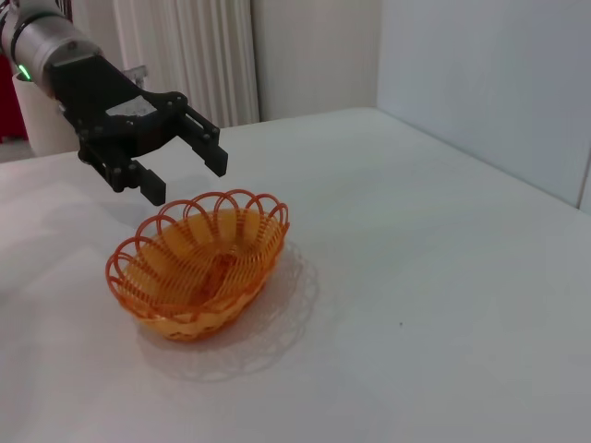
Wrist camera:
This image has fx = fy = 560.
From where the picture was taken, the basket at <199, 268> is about 44.4 cm away.
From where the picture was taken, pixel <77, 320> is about 41.7 cm away.
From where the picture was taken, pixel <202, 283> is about 43.0 cm away.
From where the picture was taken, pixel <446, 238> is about 50.2 cm away.
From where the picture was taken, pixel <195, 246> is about 45.4 cm away.
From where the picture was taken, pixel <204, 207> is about 57.2 cm away.
